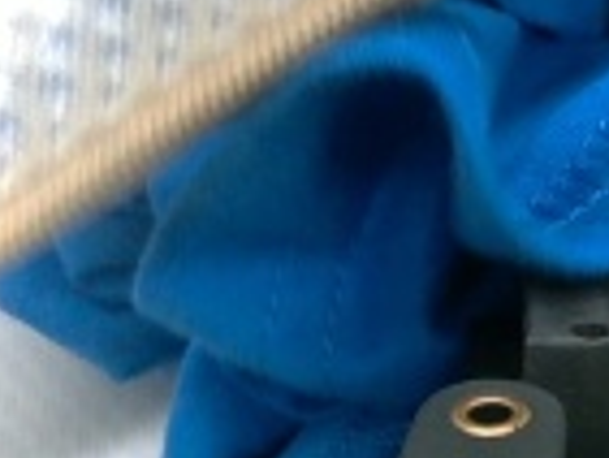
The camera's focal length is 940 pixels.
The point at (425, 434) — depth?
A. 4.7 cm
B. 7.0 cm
B.
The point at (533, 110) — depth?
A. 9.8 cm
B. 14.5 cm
A.
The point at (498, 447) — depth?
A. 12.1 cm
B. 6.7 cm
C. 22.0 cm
B.
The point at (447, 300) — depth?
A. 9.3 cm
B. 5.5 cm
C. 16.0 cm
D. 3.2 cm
A.
